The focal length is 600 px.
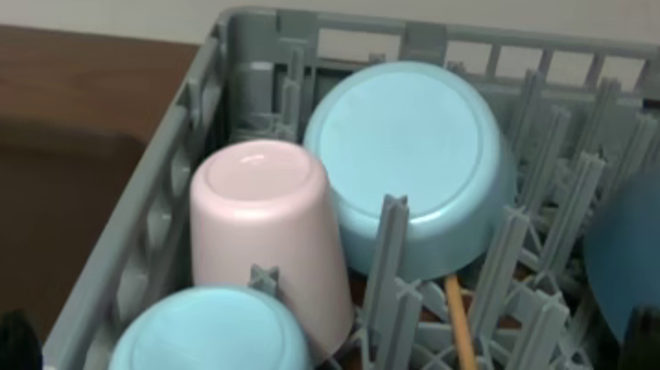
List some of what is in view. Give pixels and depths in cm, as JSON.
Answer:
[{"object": "cups", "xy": [268, 243], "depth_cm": 23.0}]

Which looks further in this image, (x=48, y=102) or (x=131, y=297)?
(x=48, y=102)

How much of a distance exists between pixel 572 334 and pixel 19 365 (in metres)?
0.282

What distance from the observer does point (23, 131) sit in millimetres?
419

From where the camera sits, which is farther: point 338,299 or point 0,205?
point 0,205

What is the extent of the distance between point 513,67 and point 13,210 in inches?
17.50

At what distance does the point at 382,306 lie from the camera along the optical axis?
0.290 m

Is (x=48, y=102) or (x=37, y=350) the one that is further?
(x=48, y=102)

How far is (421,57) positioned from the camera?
42.9 centimetres

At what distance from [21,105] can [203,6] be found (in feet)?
0.668

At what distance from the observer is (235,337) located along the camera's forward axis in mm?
174

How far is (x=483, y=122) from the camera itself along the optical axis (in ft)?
0.946

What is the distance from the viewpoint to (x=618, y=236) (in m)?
0.261

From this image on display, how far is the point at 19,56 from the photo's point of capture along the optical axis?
1.786ft

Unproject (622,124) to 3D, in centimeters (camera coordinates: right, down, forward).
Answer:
(21.1, -4.4, 43.3)

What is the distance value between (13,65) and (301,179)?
412 mm

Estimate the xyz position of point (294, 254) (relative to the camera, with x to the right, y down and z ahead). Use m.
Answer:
(-0.014, 0.027, 0.236)

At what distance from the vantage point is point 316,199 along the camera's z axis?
23.7 centimetres
